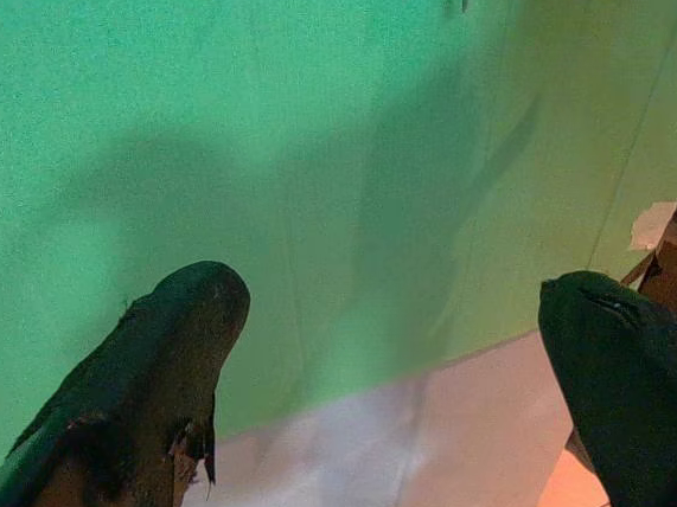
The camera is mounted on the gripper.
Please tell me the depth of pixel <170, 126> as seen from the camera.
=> 20.2cm.
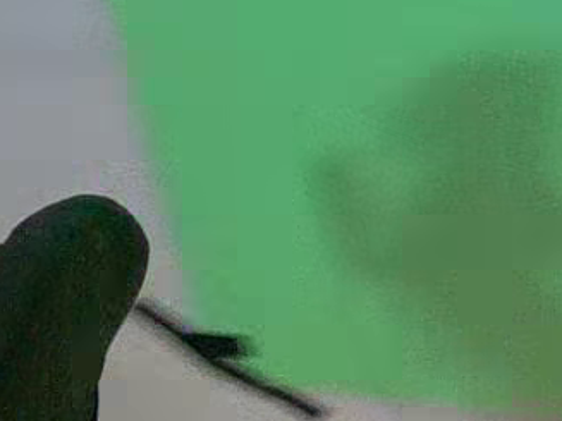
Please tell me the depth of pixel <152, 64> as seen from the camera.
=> 29.1cm.
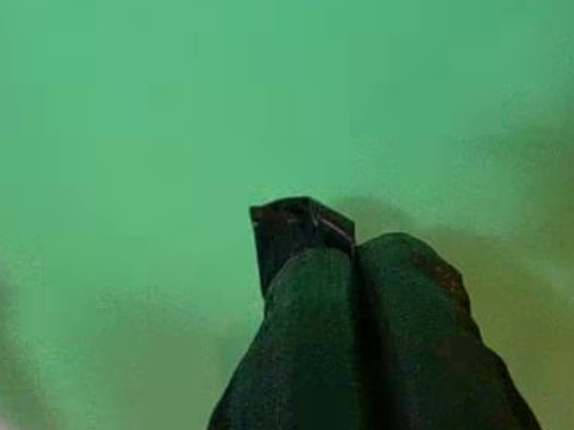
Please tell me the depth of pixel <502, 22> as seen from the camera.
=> 8.8cm.
